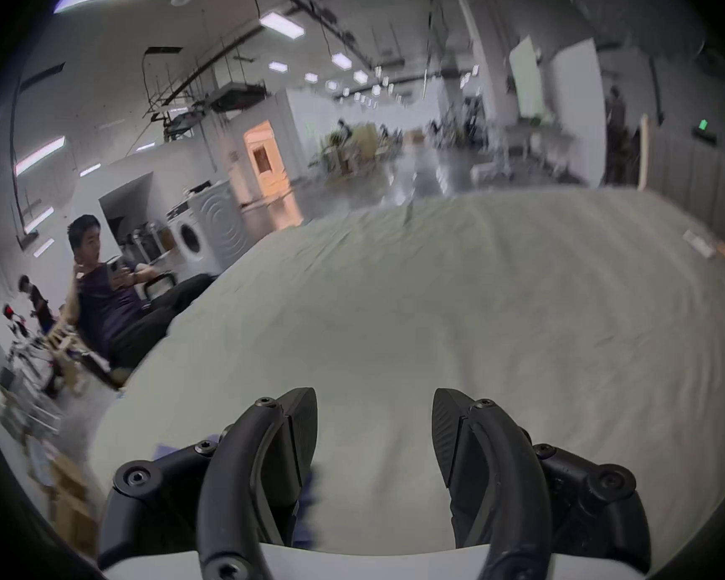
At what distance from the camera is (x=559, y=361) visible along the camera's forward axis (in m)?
0.23

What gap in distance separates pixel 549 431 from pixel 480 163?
4.79 metres

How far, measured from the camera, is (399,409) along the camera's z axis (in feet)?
0.84

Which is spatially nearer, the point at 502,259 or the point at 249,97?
the point at 502,259

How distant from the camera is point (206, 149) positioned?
5.43 m

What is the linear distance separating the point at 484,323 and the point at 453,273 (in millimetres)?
148

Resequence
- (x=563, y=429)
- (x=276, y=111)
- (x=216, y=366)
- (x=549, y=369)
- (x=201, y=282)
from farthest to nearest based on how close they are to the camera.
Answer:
(x=276, y=111)
(x=201, y=282)
(x=216, y=366)
(x=549, y=369)
(x=563, y=429)

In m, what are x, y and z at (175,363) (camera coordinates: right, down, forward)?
(-0.443, 0.173, 0.433)

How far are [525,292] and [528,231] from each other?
0.853ft

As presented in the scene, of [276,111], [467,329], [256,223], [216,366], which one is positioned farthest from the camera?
[276,111]

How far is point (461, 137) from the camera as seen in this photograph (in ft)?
18.45

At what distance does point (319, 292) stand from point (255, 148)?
7683mm

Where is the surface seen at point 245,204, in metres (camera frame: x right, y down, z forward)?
(-3.590, -2.575, 6.429)

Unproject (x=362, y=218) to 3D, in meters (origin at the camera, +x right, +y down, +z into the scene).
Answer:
(-0.001, -0.270, 0.867)

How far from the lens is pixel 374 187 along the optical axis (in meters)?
3.80

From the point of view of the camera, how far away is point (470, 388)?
250 mm

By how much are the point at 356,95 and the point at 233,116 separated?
3.83 m

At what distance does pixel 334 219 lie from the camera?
0.95 m

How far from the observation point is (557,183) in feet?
6.98

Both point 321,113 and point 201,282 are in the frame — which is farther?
point 321,113

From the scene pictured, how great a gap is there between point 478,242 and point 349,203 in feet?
9.96

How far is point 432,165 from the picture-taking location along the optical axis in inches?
166.29

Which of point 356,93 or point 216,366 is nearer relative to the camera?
point 216,366
